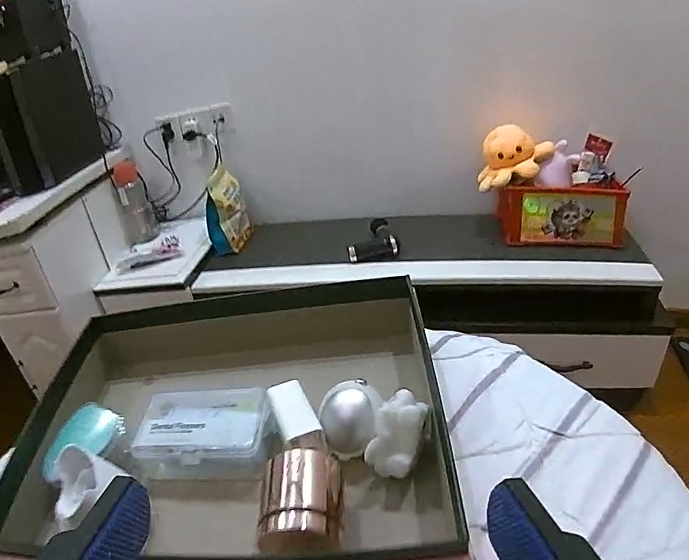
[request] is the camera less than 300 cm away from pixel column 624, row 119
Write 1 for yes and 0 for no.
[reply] 1
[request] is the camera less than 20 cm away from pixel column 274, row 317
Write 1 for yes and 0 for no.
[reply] 0
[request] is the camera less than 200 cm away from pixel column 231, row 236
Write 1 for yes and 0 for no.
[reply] 1
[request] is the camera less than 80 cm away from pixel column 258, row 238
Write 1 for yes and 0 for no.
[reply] 0
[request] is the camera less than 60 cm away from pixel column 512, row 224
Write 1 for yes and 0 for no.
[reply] 0
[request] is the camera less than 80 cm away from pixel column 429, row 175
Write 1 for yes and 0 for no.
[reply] 0
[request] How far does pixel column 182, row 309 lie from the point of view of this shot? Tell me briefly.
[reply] Close to 39.1 cm.
